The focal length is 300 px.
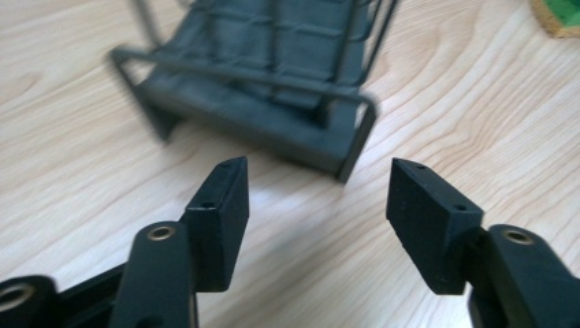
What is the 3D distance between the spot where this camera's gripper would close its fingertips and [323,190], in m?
0.031

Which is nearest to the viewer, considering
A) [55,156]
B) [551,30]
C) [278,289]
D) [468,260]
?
[468,260]

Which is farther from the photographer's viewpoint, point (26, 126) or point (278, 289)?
point (26, 126)

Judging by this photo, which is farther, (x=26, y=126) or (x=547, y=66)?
(x=547, y=66)

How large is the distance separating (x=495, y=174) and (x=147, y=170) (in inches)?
6.93

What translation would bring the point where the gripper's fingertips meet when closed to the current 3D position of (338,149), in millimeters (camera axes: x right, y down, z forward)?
(12, -14, 16)

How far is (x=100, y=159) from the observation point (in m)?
0.143

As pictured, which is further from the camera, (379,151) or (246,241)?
(379,151)

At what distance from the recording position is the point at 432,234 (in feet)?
0.244

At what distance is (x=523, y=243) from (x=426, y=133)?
111 millimetres

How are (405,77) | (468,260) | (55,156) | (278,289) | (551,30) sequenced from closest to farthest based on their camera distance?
(468,260)
(278,289)
(55,156)
(405,77)
(551,30)

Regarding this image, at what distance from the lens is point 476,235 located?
0.068 meters

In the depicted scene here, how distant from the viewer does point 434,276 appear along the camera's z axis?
74mm

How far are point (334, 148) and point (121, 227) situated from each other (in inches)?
3.90

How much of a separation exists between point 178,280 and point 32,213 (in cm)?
12.0

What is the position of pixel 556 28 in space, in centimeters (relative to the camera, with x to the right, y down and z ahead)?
(18.9, -9.7, 21.0)

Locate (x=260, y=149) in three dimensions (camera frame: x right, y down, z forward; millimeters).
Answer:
(-15, -7, 152)

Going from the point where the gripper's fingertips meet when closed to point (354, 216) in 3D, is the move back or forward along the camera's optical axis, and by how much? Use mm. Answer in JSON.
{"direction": "forward", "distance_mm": 24}

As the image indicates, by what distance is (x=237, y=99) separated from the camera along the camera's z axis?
0.125 metres

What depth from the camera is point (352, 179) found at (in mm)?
147

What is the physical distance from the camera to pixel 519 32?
0.698 ft

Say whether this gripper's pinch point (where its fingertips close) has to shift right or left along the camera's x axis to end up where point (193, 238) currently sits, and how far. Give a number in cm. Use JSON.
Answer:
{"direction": "left", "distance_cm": 3.3}

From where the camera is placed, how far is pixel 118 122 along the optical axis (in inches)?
6.06

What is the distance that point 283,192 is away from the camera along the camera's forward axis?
141 mm

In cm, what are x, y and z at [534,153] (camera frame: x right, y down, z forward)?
(13.3, -0.6, 16.1)

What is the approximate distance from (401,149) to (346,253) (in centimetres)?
6.4

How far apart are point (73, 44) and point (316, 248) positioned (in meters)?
0.187
